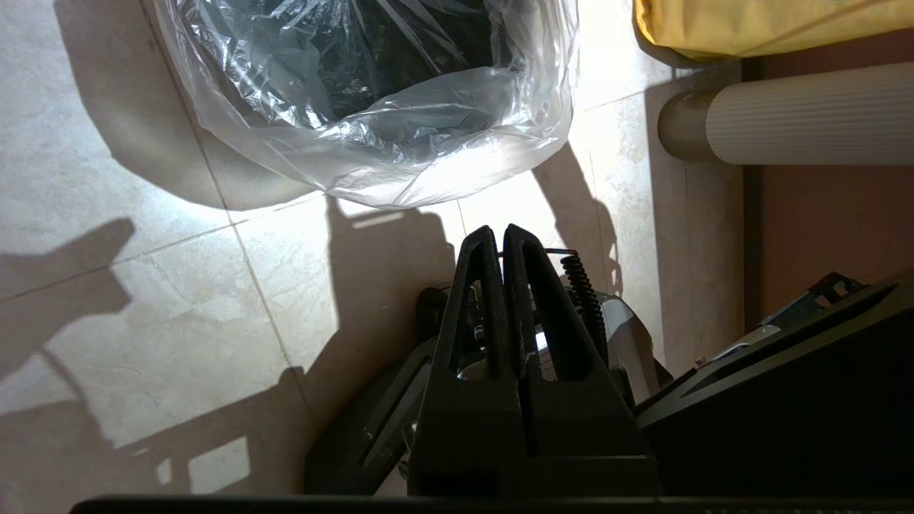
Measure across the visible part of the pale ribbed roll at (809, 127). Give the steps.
True span ≈ 14.4 cm
Edge pixels: (809, 75), (809, 163)
Apparent span = 163 - 75 = 88 px
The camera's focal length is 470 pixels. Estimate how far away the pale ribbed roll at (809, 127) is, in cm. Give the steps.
Distance from the camera = focal length * true span / apparent span = 470 * 14.4 / 88 = 76.9 cm
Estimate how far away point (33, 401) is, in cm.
45.7
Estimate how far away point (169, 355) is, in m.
0.517
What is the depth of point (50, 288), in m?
0.449
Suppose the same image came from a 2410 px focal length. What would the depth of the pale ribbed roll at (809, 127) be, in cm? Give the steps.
Distance from the camera = focal length * true span / apparent span = 2410 * 14.4 / 88 = 394.4 cm
